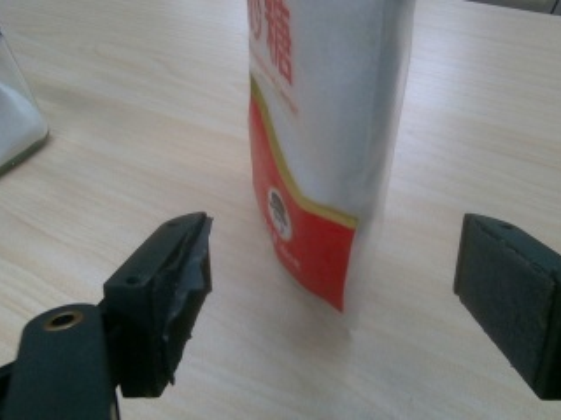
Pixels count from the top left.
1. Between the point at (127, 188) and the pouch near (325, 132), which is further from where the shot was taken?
The more distant is the point at (127, 188).
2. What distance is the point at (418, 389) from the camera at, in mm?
The camera is 143 mm from the point at (418, 389).
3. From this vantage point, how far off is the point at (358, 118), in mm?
Roughly 92 mm from the viewpoint.
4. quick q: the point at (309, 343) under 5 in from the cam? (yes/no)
no
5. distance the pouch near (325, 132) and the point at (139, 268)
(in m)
roughly 0.059 m
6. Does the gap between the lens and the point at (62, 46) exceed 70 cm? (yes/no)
no
